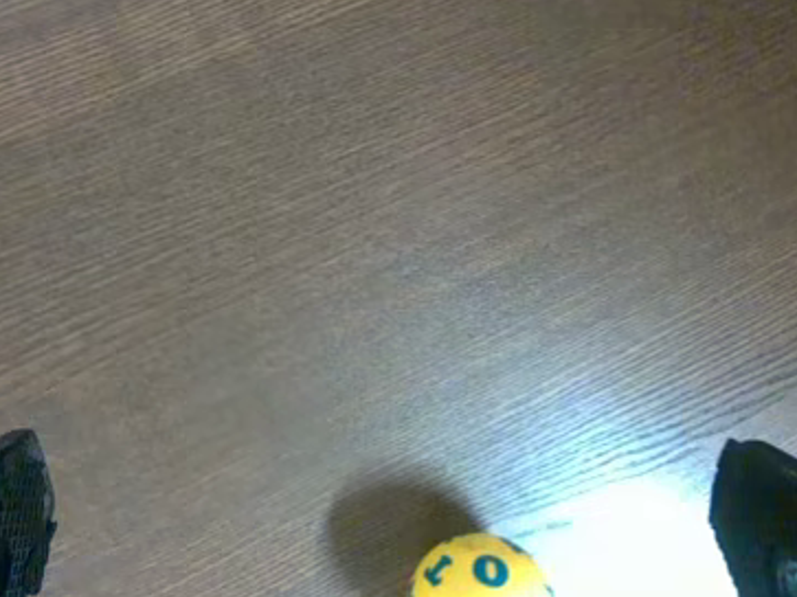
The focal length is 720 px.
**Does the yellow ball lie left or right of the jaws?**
right

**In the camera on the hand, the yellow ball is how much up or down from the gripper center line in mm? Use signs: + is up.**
-179

